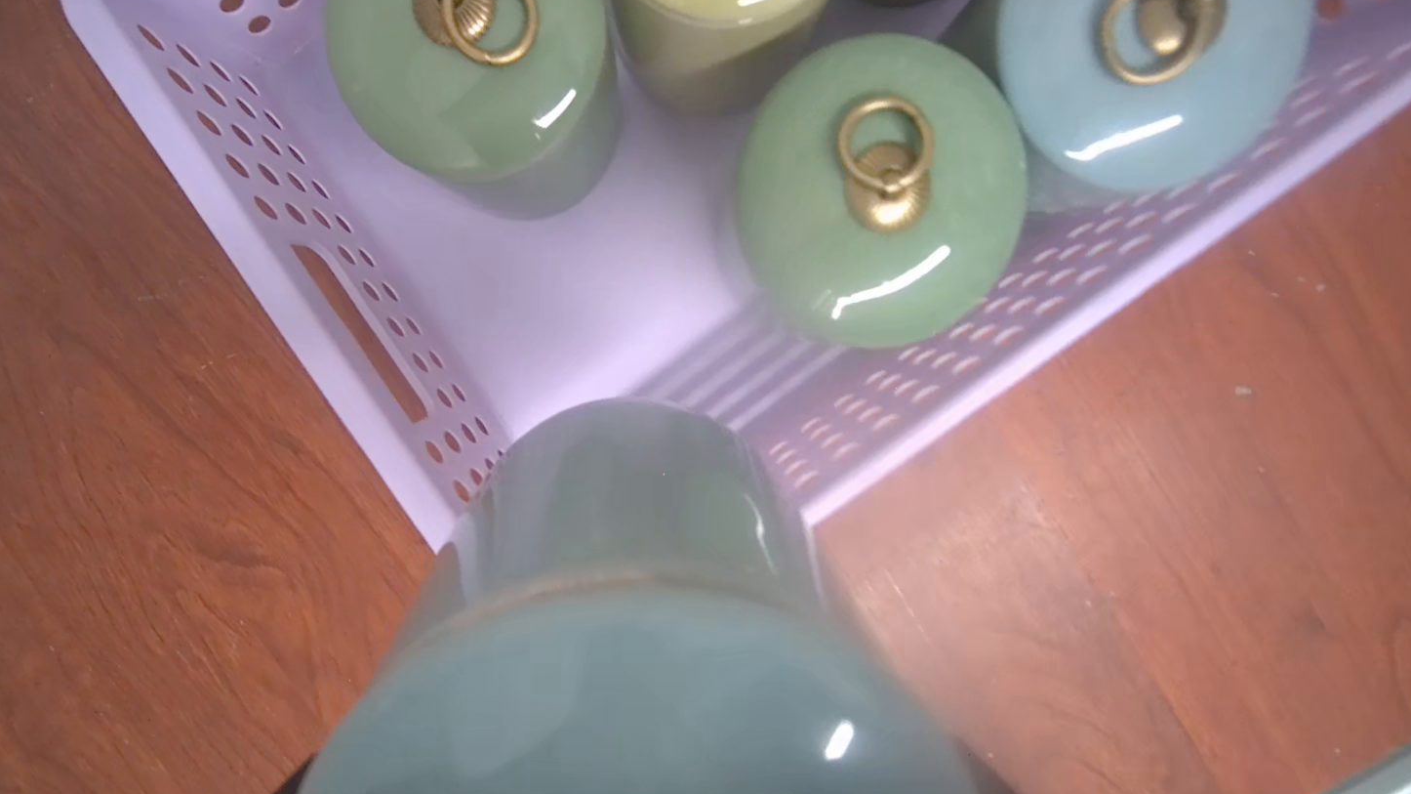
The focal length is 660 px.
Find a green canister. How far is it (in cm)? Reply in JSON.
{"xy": [879, 205], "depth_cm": 17.2}
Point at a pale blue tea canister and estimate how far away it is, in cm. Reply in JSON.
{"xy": [1139, 25], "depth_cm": 16.6}
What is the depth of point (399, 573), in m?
0.289
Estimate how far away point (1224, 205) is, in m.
0.180
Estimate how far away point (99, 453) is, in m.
0.291
